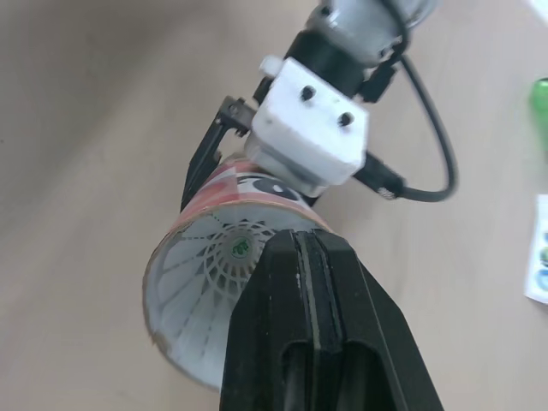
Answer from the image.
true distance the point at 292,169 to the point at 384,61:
95 mm
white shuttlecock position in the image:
224,257
